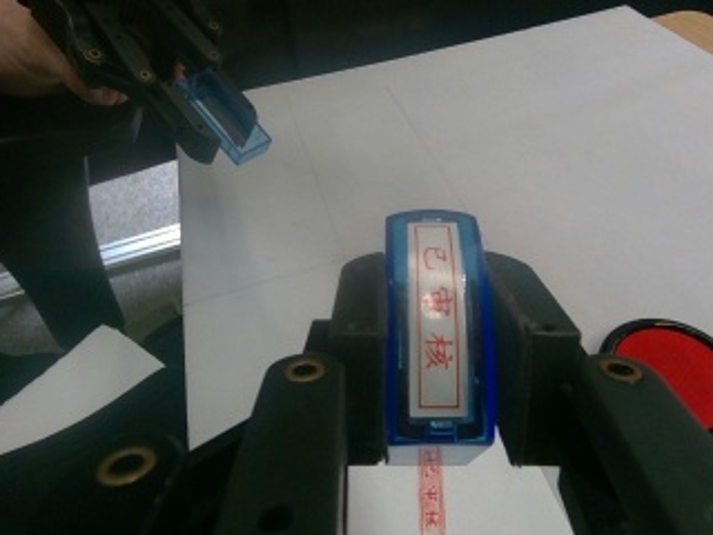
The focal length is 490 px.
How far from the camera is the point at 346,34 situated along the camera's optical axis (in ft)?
3.890

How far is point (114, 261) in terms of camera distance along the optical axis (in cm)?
132.2

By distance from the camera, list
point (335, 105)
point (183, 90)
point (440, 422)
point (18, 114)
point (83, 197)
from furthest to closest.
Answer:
1. point (335, 105)
2. point (83, 197)
3. point (18, 114)
4. point (183, 90)
5. point (440, 422)

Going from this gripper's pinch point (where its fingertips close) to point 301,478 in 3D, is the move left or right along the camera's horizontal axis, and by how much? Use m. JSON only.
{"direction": "left", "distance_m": 0.022}

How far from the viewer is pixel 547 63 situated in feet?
1.484

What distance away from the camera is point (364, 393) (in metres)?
0.078

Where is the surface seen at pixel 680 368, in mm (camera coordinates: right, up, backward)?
(160, -50, -228)

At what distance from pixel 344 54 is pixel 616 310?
1121mm

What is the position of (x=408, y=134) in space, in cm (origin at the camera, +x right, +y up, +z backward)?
(4.4, 11.1, -40.4)

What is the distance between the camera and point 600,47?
45.9 centimetres

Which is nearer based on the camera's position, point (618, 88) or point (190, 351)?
point (190, 351)

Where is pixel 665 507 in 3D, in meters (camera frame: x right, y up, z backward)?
(0.030, -0.024, -0.045)

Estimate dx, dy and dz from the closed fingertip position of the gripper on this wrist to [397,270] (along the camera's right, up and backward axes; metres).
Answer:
(-0.008, 0.006, 0.018)

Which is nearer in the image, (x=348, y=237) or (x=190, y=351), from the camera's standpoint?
(x=190, y=351)

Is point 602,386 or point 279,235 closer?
point 602,386

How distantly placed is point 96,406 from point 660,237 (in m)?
0.364

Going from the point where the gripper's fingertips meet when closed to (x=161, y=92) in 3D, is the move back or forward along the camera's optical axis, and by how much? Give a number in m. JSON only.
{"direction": "forward", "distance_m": 0.133}

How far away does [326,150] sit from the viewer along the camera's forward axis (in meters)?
0.404

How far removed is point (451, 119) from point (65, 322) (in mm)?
404

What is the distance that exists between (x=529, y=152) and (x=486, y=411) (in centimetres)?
32.8

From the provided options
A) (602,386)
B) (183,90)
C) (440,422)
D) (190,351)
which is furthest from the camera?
(190,351)

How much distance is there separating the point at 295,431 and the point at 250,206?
32.5 centimetres

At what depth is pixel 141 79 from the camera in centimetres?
24.2

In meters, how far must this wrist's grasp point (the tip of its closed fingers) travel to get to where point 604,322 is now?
0.199

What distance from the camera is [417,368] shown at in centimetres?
8.7

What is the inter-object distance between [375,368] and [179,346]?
12.20 inches

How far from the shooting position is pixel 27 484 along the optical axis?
0.847ft
